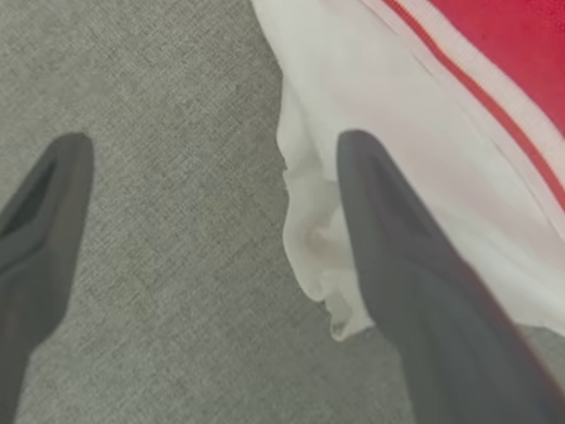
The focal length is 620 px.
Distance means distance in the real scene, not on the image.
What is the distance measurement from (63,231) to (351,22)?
119mm

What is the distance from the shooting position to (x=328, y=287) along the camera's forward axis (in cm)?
18.3

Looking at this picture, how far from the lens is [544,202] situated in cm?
17.6

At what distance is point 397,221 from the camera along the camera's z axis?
0.09m

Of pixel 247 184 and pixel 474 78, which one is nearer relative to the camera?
pixel 474 78

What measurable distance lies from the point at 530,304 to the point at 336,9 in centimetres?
9.8

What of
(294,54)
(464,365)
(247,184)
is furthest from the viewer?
(247,184)

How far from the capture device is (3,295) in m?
0.08

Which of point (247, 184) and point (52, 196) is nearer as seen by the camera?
point (52, 196)

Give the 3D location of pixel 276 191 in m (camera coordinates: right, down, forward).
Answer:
(-0.002, -0.007, 0.201)

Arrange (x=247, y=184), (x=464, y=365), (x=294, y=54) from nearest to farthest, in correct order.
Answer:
(x=464, y=365)
(x=294, y=54)
(x=247, y=184)

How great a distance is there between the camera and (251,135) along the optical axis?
20.3 cm

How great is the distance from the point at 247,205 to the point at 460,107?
7.2 cm

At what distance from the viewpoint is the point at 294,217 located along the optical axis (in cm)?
18.6

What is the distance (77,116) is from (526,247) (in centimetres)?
14.9

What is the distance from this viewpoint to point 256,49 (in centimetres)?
20.6

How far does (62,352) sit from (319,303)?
84 mm

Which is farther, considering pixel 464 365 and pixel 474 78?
pixel 474 78

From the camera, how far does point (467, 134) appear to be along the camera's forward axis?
0.577 feet

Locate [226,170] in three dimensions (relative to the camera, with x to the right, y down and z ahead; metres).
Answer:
(-0.018, -0.014, 0.203)

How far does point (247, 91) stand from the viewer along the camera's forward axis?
205mm

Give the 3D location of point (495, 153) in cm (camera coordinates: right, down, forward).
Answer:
(5.9, -1.7, 17.6)

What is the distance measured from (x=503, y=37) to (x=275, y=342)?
0.373ft
